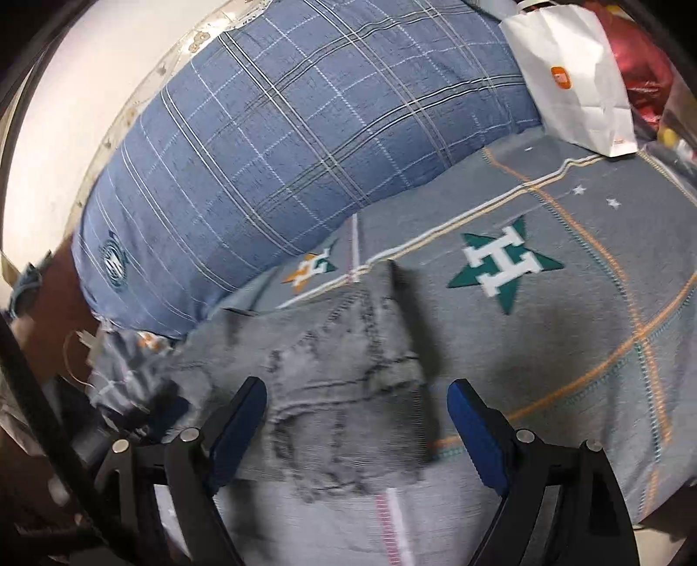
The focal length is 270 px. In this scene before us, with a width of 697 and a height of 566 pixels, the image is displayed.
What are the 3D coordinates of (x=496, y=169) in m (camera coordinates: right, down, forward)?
(0.195, -0.186, 0.291)

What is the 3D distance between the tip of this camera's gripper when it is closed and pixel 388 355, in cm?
5.4

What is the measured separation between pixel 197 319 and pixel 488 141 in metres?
0.698

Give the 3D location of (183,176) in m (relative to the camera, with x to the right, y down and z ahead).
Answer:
(-0.309, -0.237, 0.374)

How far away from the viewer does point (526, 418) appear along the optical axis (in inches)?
5.79

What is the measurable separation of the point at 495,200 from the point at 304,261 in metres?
0.302

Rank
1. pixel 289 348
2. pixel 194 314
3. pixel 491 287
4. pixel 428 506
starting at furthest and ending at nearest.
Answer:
1. pixel 194 314
2. pixel 289 348
3. pixel 491 287
4. pixel 428 506

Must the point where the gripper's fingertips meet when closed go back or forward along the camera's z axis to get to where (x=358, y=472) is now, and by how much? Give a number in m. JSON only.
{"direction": "forward", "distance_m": 0.044}

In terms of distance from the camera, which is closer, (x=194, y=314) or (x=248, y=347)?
(x=248, y=347)

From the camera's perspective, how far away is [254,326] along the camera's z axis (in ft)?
1.164

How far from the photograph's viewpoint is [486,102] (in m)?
0.291

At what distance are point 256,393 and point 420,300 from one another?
0.182 metres

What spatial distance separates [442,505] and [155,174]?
641 millimetres

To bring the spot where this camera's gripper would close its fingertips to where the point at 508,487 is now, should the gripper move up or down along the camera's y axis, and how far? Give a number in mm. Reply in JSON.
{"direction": "down", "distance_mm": 18}

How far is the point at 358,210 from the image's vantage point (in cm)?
42.0

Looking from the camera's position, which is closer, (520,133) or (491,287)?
(491,287)

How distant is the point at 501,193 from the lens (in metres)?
0.261

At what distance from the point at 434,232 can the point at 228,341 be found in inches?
12.04

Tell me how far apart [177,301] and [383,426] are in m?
0.545

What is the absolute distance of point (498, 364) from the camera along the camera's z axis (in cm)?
17.8

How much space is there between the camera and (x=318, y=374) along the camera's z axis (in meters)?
0.233

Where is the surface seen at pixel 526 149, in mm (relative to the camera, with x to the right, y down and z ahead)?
(257, -231, 283)

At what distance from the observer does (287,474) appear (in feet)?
0.648

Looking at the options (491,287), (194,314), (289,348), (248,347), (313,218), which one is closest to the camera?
(491,287)

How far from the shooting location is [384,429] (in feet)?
0.610

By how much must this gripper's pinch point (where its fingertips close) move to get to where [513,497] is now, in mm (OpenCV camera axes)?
(42, 15, -82)

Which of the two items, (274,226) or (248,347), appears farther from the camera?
(274,226)
